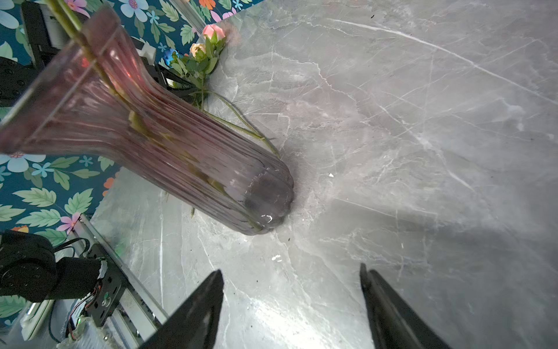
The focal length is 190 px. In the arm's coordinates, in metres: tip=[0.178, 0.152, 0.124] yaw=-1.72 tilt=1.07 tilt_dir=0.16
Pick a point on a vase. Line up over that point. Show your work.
Vase: pixel (68, 115)
Spot straight below the gripper: (349, 287)
Gap right in the image ≈ -0.076 m
Gap up in the image ≈ 0.064 m
Image right, in the arm's axes = (cos(yaw), sin(yaw)) = (cos(-1.72), sin(-1.72)) = (-0.149, -0.989)
Image up, in the arm's axes = (-sin(yaw), cos(yaw)) = (0.989, -0.149)
Move = gap right × image right + gap up × image up = -0.076 × (-0.149, -0.989) + 0.064 × (0.989, -0.149) = (0.075, 0.066) m
Target = tip + move = (0.178, 0.152) + (0.075, 0.066) = (0.253, 0.218) m
Distance to move = √(0.075² + 0.066²) = 0.100 m
Lined up before moving (within 0.02 m)? 0.100 ≥ 0.02, so no
